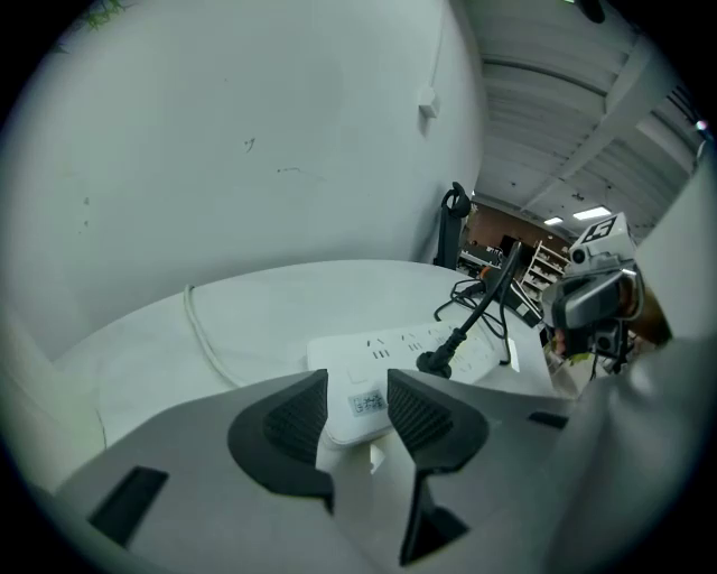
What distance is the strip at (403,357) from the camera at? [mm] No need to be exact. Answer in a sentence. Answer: The camera depth at the strip at (403,357) is 151mm.
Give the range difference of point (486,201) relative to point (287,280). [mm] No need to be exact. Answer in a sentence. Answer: Relative to the camera, point (486,201) is deeper than point (287,280) by 3904mm.
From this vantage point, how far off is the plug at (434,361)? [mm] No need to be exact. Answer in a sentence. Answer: In camera coordinates, the plug at (434,361) has a depth of 126mm.
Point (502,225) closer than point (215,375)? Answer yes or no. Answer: No.
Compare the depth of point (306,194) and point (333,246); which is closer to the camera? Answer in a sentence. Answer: Point (306,194) and point (333,246) differ in depth, and the closer of them is point (306,194).
